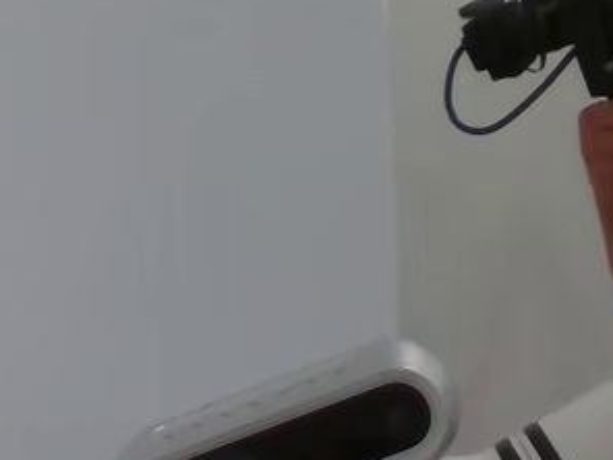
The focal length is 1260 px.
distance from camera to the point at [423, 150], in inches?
73.5

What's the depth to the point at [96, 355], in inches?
31.7

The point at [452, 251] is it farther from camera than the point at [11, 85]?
Yes.

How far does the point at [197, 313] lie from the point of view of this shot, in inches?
31.7

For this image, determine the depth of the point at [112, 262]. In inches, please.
32.0

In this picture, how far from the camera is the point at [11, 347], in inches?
31.8

